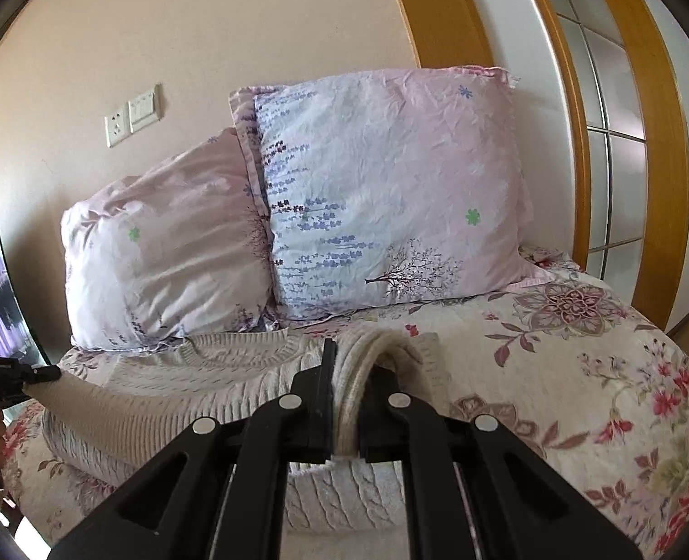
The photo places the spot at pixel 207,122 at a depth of 16.7 inches.
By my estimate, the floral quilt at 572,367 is 8.9 inches from the camera.
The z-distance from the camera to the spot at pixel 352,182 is 14.5 inches.
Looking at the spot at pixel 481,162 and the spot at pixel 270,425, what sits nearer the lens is the spot at pixel 270,425.
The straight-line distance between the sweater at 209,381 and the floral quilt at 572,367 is 17.8 inches.
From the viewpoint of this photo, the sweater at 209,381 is 12.9 inches away.
